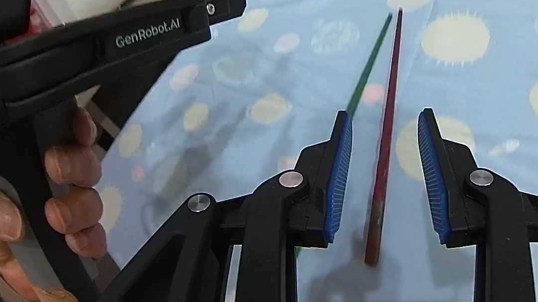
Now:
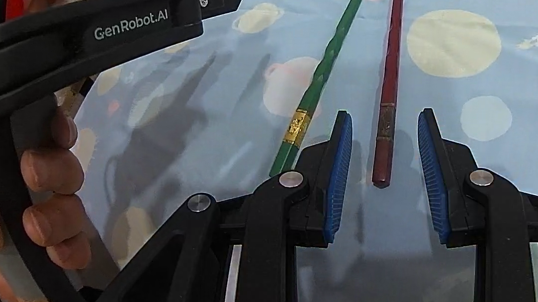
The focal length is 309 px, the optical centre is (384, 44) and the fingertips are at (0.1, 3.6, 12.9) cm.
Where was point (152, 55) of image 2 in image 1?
[172, 126]
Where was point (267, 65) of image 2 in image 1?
[277, 156]
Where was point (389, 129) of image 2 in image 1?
[378, 222]
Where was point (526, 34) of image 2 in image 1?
[498, 140]
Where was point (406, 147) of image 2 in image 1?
[391, 237]
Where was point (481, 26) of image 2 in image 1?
[460, 133]
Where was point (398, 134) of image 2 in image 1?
[385, 226]
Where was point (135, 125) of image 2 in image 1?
[159, 193]
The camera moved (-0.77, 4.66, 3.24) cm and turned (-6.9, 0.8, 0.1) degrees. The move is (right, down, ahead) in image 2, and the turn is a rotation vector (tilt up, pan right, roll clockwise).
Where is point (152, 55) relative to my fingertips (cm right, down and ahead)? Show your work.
Same point in image 1: (172, 126)
Lens distortion: too large to triangulate
Depth by eye ≈ 22.7 cm
Right of the camera ≈ -21.6 cm
Down from the camera ≈ 1.0 cm
From the fingertips = (right, down, depth) - fingertips = (-21.6, 1.0, 22.7) - (0.1, 3.6, 12.9) = (-21.7, -2.6, 9.8) cm
Between the fingers? no
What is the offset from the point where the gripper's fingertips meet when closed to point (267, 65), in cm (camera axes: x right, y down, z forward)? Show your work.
Same point in image 1: (277, 156)
Lens distortion: too large to triangulate
Depth by eye ≈ 18.8 cm
Right of the camera ≈ -7.5 cm
Down from the camera ≈ 1.4 cm
From the fingertips = (right, down, depth) - fingertips = (-7.5, 1.4, 18.8) - (0.1, 3.6, 12.9) = (-7.6, -2.2, 5.9) cm
Between the fingers? no
